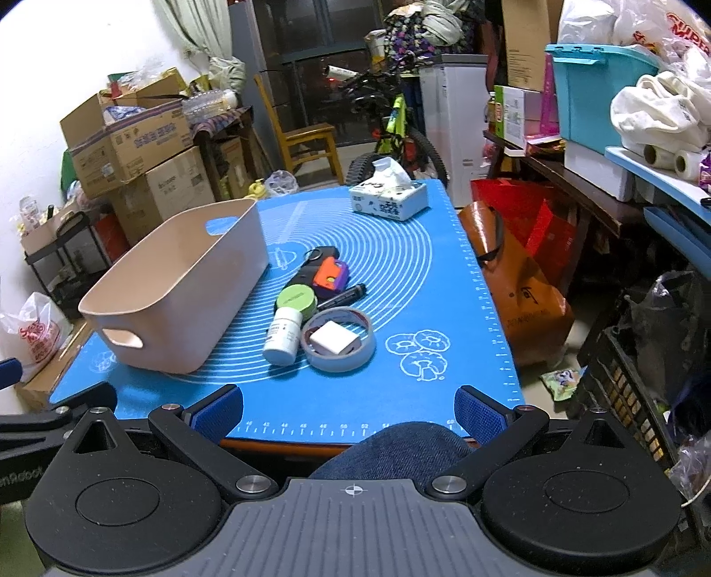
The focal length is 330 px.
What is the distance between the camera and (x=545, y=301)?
725mm

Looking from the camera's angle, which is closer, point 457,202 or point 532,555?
point 532,555

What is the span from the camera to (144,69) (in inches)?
47.85

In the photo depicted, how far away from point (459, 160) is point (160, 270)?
1424 millimetres

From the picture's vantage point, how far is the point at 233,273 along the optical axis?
1.371 feet

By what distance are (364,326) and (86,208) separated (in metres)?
1.25

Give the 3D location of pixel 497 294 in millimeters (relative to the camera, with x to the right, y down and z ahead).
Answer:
(325, -41, 710)

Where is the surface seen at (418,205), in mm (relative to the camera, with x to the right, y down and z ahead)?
(121, -202, 597)

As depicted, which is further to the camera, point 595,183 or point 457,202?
point 457,202

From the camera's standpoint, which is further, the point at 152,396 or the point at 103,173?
the point at 103,173

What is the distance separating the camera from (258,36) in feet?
5.90

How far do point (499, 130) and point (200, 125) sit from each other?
1.22 meters

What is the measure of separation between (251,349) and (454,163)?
4.771ft

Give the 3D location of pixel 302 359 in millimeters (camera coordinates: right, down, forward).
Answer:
(-57, 53, 364)

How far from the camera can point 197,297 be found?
1.140ft

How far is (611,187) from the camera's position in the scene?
21.56 inches

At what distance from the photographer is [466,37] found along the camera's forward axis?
1475 millimetres

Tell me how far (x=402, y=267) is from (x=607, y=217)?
1.545 ft

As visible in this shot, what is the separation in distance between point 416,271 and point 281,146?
1848 mm

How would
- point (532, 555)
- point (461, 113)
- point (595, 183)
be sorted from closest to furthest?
point (532, 555)
point (595, 183)
point (461, 113)

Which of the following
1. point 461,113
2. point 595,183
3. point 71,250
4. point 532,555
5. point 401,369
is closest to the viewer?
point 532,555

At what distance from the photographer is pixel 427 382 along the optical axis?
0.31 metres

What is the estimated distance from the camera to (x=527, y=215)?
3.286ft
